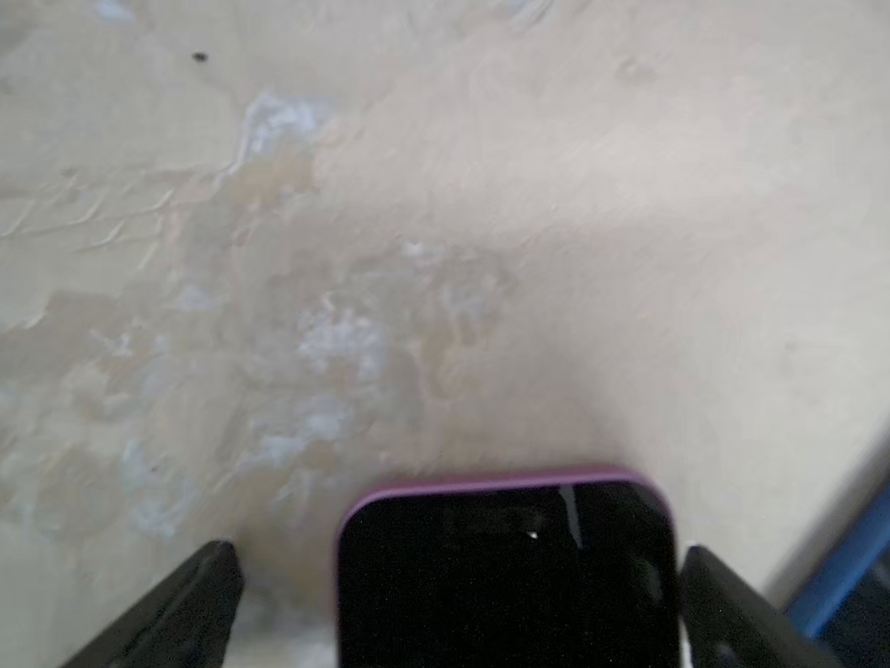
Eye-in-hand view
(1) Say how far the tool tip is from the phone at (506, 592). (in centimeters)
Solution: approx. 1.1 centimeters
